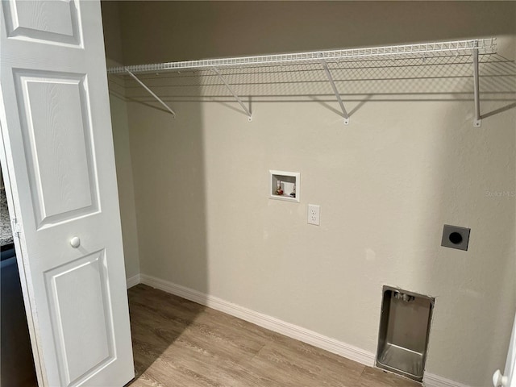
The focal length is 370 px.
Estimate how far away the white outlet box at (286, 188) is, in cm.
222.1
